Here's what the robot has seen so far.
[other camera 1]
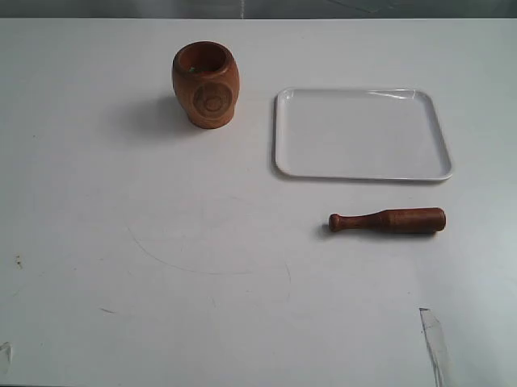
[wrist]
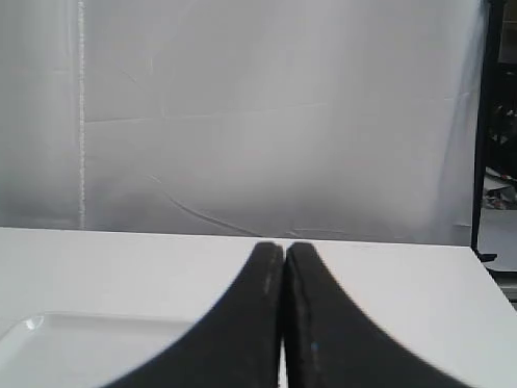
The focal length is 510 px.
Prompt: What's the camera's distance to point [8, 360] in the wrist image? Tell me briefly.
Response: Approximately 49 cm.

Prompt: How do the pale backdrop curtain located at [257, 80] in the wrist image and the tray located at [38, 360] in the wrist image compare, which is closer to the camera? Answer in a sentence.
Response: The tray is nearer.

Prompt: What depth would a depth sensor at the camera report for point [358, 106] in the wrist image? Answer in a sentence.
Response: It's about 75 cm away.

